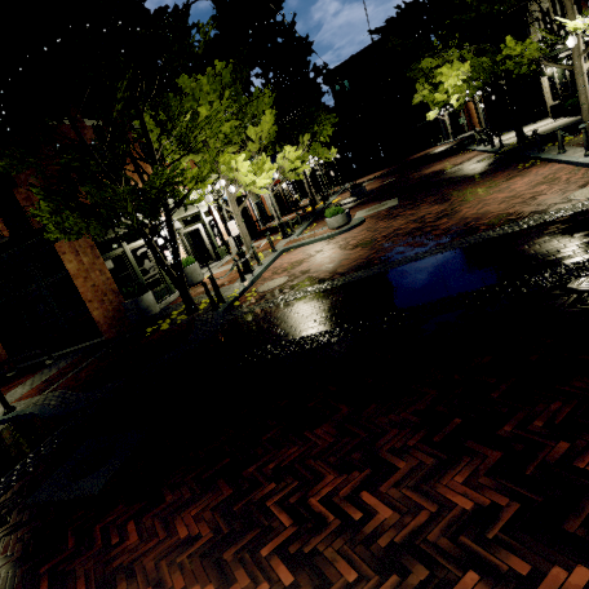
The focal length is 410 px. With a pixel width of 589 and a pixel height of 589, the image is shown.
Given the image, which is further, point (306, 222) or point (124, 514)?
point (306, 222)

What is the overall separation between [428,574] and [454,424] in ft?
4.80

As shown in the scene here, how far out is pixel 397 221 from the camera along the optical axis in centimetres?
1419

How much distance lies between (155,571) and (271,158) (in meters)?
22.1

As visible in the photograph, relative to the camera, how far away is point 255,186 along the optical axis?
1619 centimetres

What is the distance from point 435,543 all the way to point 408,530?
0.22m

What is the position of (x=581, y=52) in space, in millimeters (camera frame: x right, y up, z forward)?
(9299, 7888, 13543)

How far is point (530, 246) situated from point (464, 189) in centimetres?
847

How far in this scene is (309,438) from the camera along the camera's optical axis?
14.8 feet

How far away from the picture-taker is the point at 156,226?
11536 millimetres

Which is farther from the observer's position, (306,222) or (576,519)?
(306,222)

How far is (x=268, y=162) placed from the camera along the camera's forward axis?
54.6 feet

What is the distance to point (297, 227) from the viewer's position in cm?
2276

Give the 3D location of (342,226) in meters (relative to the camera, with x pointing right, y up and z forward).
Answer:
(1.93, 2.76, 16.55)

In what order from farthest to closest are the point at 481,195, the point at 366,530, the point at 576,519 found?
the point at 481,195
the point at 366,530
the point at 576,519

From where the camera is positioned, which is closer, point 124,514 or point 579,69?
point 124,514

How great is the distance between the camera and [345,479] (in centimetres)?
374

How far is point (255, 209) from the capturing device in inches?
1265

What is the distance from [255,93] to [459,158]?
13367 mm

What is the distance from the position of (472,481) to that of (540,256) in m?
4.80

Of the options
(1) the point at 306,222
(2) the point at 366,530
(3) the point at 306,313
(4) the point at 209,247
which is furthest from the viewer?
(1) the point at 306,222

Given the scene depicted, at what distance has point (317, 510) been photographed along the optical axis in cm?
352

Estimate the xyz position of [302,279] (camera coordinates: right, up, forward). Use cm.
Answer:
(23, 45, 1155)
